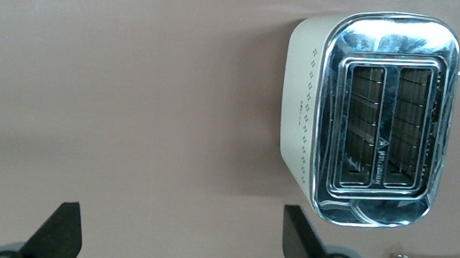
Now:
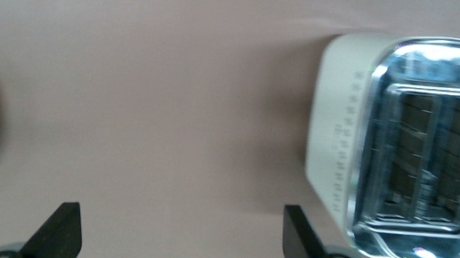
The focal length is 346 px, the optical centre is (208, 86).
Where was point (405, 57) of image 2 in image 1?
[354, 32]
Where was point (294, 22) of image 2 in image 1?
[261, 9]
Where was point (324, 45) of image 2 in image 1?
[291, 30]
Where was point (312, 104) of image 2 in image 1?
[283, 87]
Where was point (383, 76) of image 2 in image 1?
[333, 50]
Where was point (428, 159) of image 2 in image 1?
[381, 127]
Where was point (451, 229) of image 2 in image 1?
[410, 193]
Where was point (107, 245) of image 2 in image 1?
[95, 233]
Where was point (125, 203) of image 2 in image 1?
[110, 192]
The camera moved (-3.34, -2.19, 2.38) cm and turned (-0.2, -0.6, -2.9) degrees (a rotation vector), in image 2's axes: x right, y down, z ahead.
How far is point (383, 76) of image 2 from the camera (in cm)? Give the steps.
Match in image 1: (333, 50)
Lens distortion: small
With the camera's turn undone = (333, 50) rotated by (0.2, 0.6, 2.9) degrees = (339, 55)
Shift in x = 339 - 383 = -44 px
Pixels from centre = 339 - 208 = 131 px
Depth = (focal length * move right - pixels from centre * move ahead) / shift = (346 * (-3.34) - 131 * 2.38) / (-44) = (-1155.64 - 311.78) / (-44) = -1467.42 / (-44) = 33.4 cm
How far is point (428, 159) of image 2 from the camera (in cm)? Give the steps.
Match in image 1: (381, 127)
Lens distortion: small
With the camera's turn undone = (381, 127) rotated by (0.2, 0.6, 2.9) degrees = (383, 135)
Shift in x = 383 - 428 = -45 px
Pixels from centre = 383 - 208 = 175 px
Depth = (focal length * move right - pixels from centre * move ahead) / shift = (346 * (-3.34) - 175 * 2.38) / (-45) = (-1155.64 - 416.5) / (-45) = -1572.14 / (-45) = 34.9 cm
